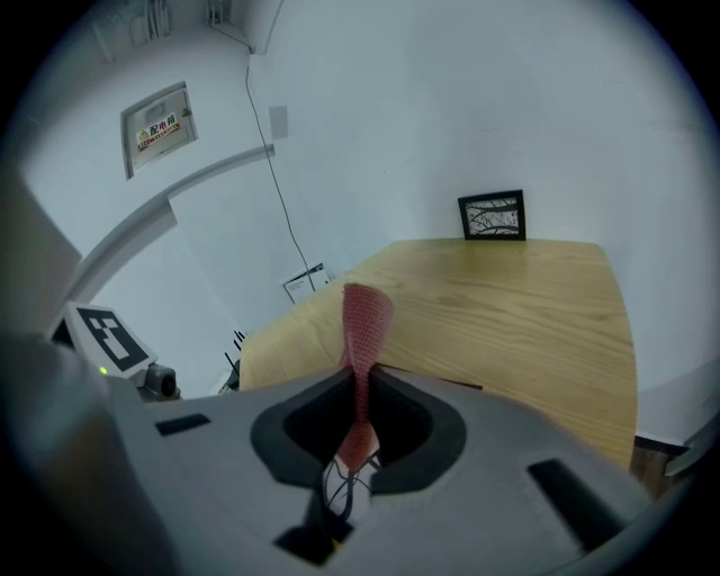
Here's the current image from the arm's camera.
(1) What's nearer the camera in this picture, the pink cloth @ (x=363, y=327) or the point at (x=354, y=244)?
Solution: The pink cloth @ (x=363, y=327).
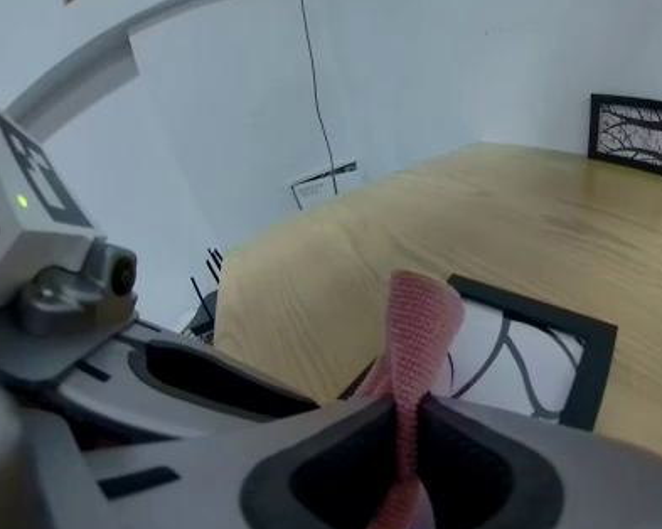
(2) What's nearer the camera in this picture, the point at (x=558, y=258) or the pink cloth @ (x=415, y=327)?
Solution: The pink cloth @ (x=415, y=327).
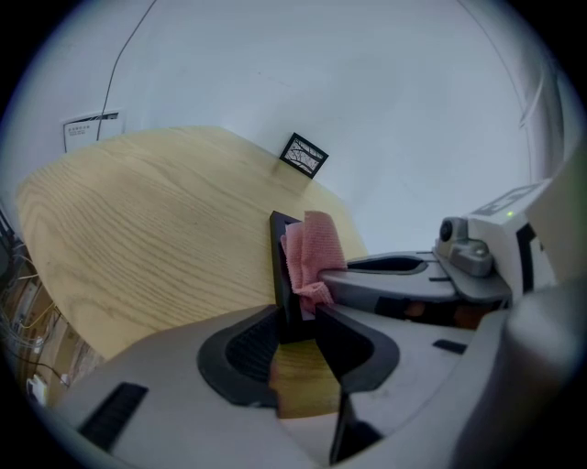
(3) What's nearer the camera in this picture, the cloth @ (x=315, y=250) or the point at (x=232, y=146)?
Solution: The cloth @ (x=315, y=250).
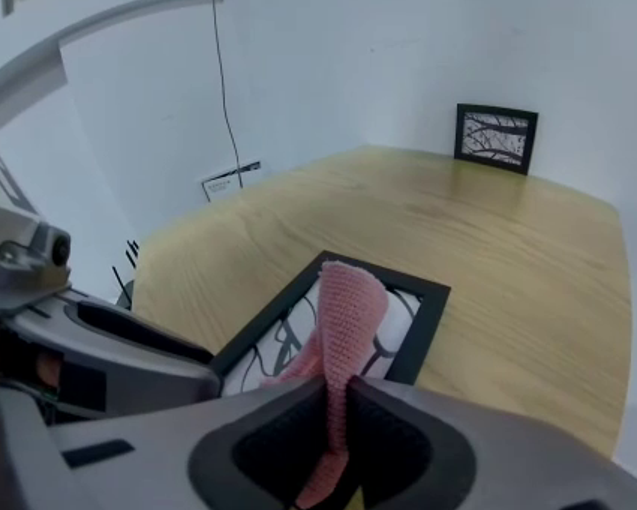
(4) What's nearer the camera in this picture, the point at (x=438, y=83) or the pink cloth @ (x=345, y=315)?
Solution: The pink cloth @ (x=345, y=315).
